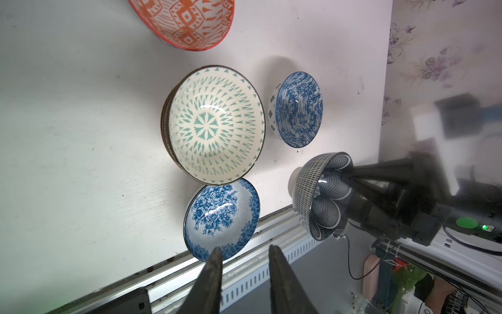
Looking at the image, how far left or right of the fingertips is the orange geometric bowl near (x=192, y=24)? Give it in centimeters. Left by 7.2 centimeters.
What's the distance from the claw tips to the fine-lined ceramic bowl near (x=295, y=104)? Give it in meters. 0.303 meters.
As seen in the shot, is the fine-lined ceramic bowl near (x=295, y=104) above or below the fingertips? Above.
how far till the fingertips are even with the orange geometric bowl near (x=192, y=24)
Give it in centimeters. 21.5 centimeters.
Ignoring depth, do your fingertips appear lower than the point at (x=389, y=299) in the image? No.
